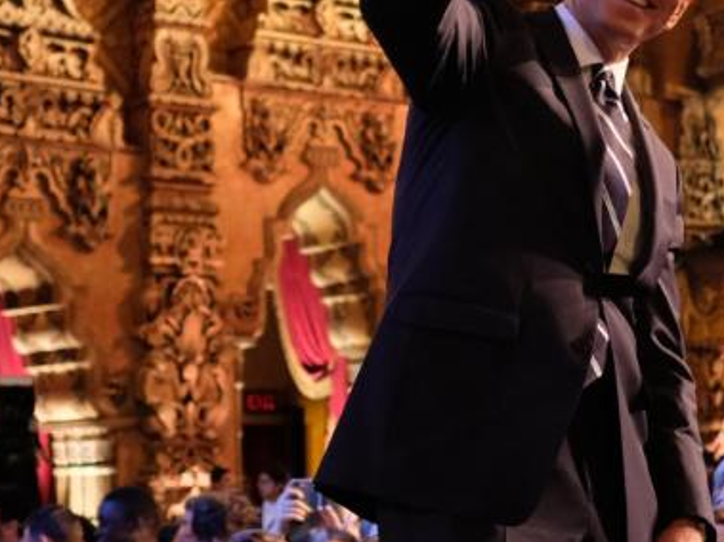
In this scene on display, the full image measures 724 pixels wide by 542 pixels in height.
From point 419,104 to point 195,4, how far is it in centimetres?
1152

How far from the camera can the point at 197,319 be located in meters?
13.8

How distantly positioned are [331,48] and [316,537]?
351 inches

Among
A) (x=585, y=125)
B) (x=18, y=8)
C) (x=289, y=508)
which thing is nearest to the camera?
(x=585, y=125)

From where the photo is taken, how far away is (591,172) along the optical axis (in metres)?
2.51

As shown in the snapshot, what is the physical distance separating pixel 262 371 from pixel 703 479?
1747cm

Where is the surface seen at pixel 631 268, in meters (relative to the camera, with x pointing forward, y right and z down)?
(2.58, 0.35, 0.00)

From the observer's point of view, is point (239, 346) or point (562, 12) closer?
point (562, 12)

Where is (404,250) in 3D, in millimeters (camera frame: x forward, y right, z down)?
(2516, 54, -26)

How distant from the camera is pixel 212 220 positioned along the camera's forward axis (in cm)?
1387

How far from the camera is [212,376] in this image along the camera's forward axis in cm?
1389

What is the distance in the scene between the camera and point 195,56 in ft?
45.4

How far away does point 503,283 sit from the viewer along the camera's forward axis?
241 cm

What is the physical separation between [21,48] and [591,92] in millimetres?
10902

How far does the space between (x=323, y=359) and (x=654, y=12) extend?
13804 millimetres

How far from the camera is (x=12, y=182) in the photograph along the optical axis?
13085 millimetres

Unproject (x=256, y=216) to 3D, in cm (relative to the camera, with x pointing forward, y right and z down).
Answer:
(1438, -75, -40)

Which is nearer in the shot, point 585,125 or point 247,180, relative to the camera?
point 585,125

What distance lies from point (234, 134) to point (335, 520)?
8.12 m

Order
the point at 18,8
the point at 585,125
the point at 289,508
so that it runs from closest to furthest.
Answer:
the point at 585,125 < the point at 289,508 < the point at 18,8

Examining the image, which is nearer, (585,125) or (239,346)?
(585,125)

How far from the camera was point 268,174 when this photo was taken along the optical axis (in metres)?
14.3

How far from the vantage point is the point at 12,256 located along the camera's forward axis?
518 inches
